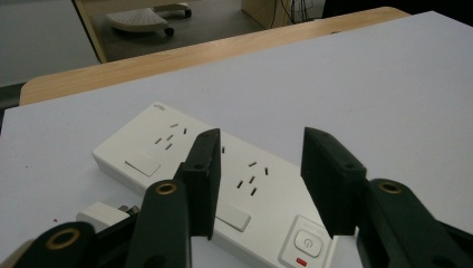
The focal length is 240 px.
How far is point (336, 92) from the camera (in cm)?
33.0
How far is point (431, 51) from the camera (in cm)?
41.6
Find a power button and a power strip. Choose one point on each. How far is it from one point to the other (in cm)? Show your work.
Power button: at (308, 242), depth ~ 16.8 cm
Power strip: at (270, 230), depth ~ 17.5 cm
Gap in the image plane ~ 2.6 cm
Depth gap = 17.5 - 16.8 = 0.7 cm
Straight-line distance = sqrt(gap in the image plane**2 + depth gap**2) = sqrt(2.6**2 + 0.7**2) = 2.7 cm
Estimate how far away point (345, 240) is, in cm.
19.6
